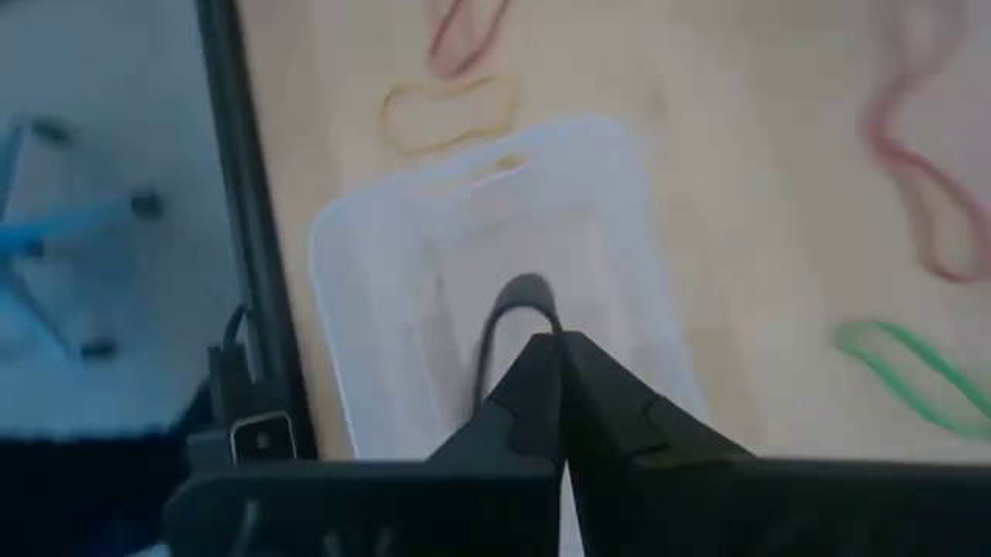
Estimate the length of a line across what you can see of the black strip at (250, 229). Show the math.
Real size: about 2.4 cm
Opposite edges: (234, 233), (275, 225)
Size in the image = sqrt((275 - 234)^2 + (233 - 225)^2) = 42 px
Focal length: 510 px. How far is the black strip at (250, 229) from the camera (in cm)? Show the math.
Depth = focal length * real size / size in the image = 510 * 2.4 / 42 = 29.1 cm
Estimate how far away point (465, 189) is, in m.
0.277
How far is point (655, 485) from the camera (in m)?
0.052
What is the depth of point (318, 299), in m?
0.287
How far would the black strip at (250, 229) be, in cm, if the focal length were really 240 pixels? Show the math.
Depth = focal length * real size / size in the image = 240 * 2.4 / 42 = 13.7 cm
